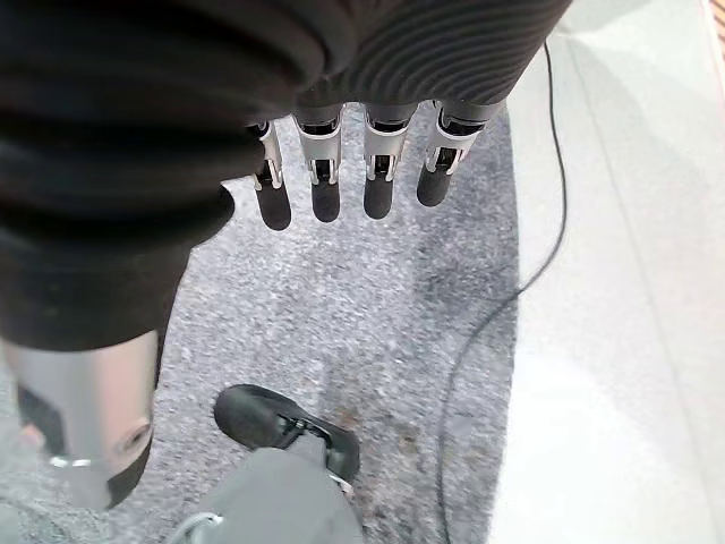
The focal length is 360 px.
viewer distance to point (583, 263) ... 587 mm
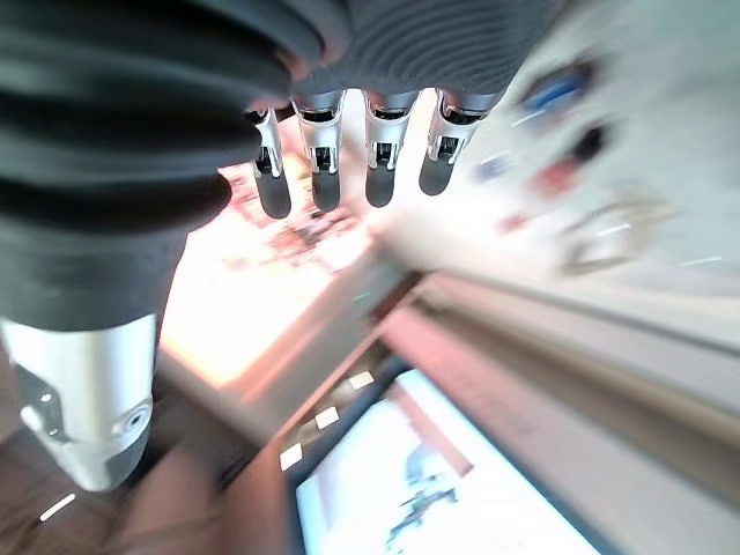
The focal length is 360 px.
viewer distance to point (106, 466) ... 92 mm
